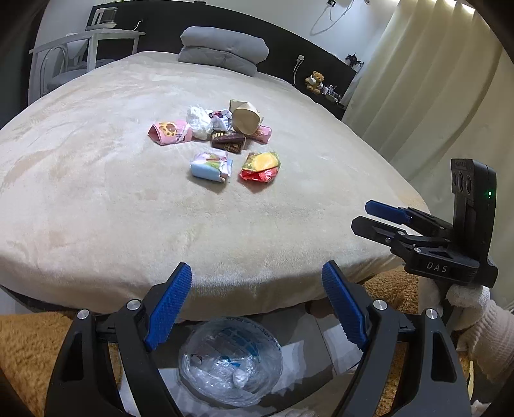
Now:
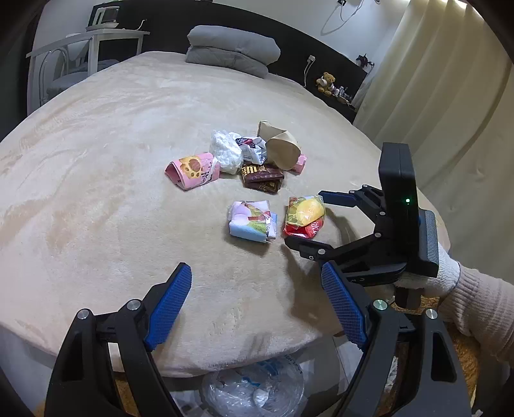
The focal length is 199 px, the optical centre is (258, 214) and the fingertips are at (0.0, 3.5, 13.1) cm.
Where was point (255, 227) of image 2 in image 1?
[210, 165]
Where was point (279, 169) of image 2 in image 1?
[243, 134]
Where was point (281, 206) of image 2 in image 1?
[242, 161]
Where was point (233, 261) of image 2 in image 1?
[192, 194]
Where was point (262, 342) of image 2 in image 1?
[212, 267]
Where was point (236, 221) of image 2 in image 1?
[196, 161]
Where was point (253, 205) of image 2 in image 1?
[213, 153]
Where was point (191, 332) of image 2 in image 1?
[148, 245]
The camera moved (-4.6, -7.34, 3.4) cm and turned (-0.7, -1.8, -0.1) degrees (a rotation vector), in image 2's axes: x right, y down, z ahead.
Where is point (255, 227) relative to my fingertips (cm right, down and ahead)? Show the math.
In image 1: (210, 165)
Lens distortion: small
With the camera's turn undone = (210, 165) rotated by (0.7, 1.8, 0.1) degrees = (217, 163)
Disparity in y = 163 - 227 = -64 px
Pixels from centre = 163 - 214 = -51 px
Depth = (focal length · move down - pixels from centre · move ahead) / disparity = (199 · (-7.34) - (-51) · 3.4) / (-64) = (-1460.66 - (-173.4)) / (-64) = -1287.26 / (-64) = 20.1 cm
Right of the camera = (x - centre x) · depth / focal length = (255 - 258) · 20.1 / 199 = -0.3 cm
Down from the camera = (y - centre y) · depth / focal length = (227 - 214) · 20.1 / 199 = 1.3 cm
From the fingertips = (right, down, depth) - fingertips = (-0.3, 1.3, 20.1) - (0.0, 3.5, 13.1) = (-0.3, -2.2, 7.0) cm
Between the fingers? no
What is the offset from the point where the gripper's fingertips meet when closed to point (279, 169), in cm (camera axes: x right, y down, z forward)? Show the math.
In image 1: (243, 134)
Lens distortion: too large to triangulate
Estimated depth ≈ 28.3 cm
Right of the camera ≈ 3.1 cm
Down from the camera ≈ -6.5 cm
From the fingertips = (right, down, depth) - fingertips = (3.1, -6.5, 28.3) - (0.0, 3.5, 13.1) = (3.1, -10.0, 15.2) cm
Between the fingers? no
